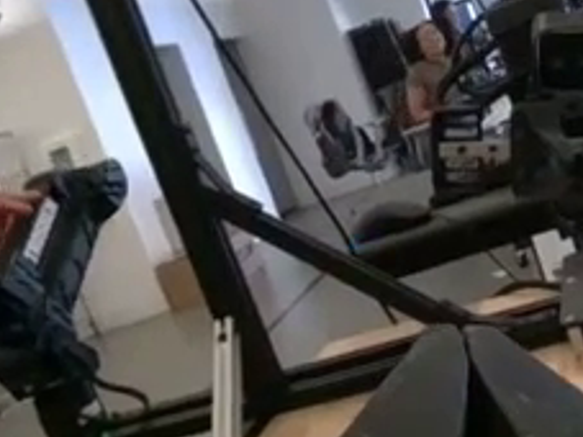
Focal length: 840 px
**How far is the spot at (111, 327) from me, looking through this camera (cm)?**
About 546.8 cm

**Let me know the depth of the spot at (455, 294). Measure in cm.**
About 101.9 cm

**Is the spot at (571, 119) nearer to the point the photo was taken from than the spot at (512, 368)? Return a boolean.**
False

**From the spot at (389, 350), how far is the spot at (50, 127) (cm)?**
About 456.7 cm

